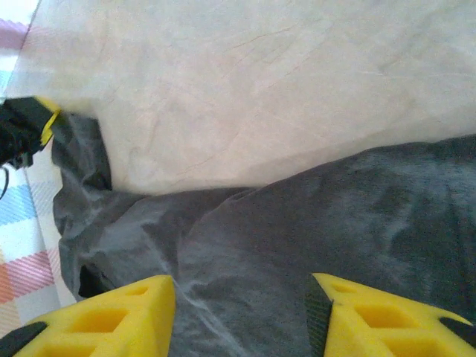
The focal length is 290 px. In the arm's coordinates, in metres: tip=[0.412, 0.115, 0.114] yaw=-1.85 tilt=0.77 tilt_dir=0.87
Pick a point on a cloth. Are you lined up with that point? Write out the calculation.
Cloth: at (382, 217)
Going straight down, the gripper lands at: (355, 216)
Offset right in the picture: about 0.015 m
Offset up in the picture: about 0.002 m
Picture right, in the arm's axes = (cos(yaw), sin(yaw)) = (cos(-1.85), sin(-1.85)) = (-0.276, -0.961)
Picture up, in the arm's axes = (-sin(yaw), cos(yaw)) = (0.961, -0.276)
Move = offset right * picture right + offset up * picture up = 0.015 * (-0.276, -0.961) + 0.002 * (0.961, -0.276) = (-0.002, -0.015) m
Goal = tip + move = (0.412, 0.115) + (-0.002, -0.015) = (0.410, 0.100) m
Length of the move = sqrt((-0.002)^2 + (-0.015)^2) = 0.015 m
Lined up (within 0.02 m)? 0.015 < 0.02, so yes
